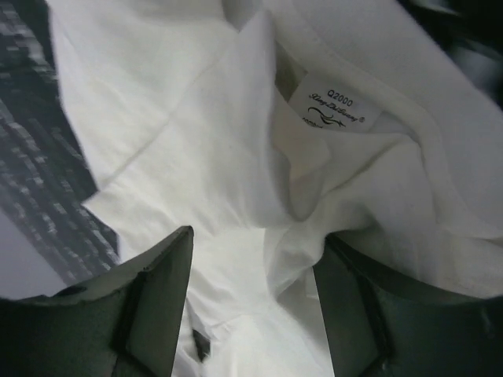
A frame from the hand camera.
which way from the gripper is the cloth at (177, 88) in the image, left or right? left
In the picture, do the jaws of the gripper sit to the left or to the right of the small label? left
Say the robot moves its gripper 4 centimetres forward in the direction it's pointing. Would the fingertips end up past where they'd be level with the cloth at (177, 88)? no
